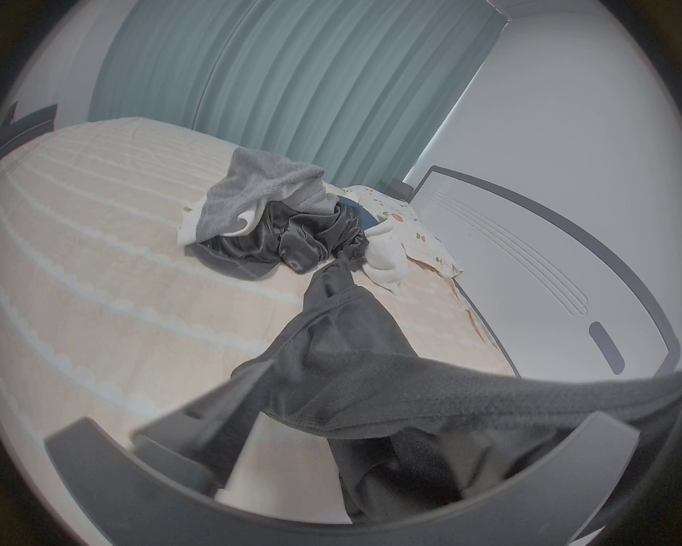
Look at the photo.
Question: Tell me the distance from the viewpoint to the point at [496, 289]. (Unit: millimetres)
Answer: 501 millimetres.

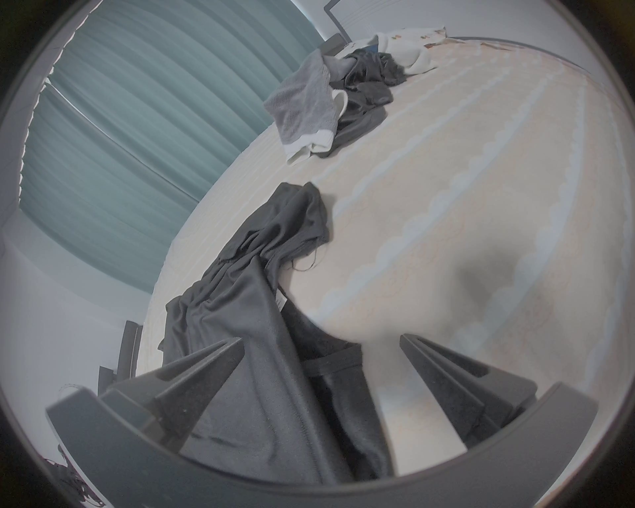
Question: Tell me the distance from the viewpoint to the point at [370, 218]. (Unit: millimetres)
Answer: 143 millimetres.

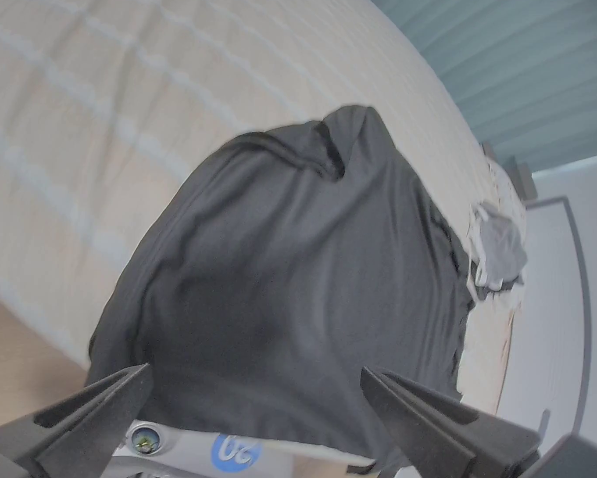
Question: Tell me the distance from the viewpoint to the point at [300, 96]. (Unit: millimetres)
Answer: 255 millimetres.

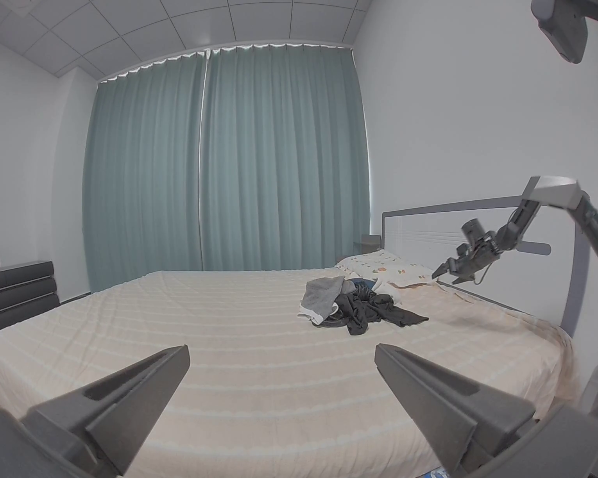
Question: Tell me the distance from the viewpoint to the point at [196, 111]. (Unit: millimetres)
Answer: 1775 millimetres.

